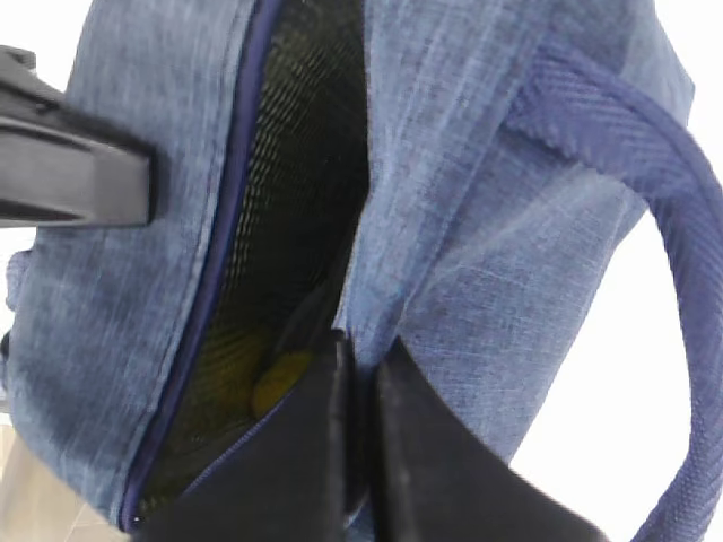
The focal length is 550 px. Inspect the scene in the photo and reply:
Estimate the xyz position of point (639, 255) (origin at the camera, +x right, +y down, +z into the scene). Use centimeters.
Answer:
(13.2, 0.2, 26.8)

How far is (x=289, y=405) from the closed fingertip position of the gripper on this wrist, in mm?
37

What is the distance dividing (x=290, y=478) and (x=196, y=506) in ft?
0.037

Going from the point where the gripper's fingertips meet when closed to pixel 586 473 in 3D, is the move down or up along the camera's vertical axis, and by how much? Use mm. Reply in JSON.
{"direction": "down", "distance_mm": 79}

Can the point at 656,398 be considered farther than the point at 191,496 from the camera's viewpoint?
Yes

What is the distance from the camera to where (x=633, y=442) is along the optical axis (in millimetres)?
253

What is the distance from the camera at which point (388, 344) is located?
0.105m

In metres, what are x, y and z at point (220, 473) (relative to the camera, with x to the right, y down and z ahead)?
(-0.018, 0.028, 0.069)

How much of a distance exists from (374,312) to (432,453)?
0.116ft

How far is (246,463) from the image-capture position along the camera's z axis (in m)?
0.071

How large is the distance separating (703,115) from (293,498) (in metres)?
0.280

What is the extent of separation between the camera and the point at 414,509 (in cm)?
6.0

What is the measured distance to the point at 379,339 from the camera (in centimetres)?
10.5

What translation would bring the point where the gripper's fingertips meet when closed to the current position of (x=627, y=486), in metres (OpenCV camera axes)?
(0.120, 0.081, 0.132)

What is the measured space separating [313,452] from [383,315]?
1.40 inches

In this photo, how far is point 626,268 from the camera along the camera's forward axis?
0.883ft

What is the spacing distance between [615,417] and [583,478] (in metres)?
0.033

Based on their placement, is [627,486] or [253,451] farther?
[627,486]

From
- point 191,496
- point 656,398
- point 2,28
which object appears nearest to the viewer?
point 191,496

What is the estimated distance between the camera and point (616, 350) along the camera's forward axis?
26.3 centimetres

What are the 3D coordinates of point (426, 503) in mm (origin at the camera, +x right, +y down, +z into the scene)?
(7, 28, 62)

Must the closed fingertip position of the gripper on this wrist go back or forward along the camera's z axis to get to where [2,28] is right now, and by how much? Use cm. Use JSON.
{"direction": "forward", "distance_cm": 49.8}

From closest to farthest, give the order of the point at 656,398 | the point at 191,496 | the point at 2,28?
the point at 191,496 < the point at 656,398 < the point at 2,28

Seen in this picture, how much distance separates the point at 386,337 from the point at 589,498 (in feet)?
0.681

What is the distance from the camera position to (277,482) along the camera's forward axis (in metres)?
0.067

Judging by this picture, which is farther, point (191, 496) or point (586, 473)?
point (586, 473)

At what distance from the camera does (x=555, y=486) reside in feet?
0.877
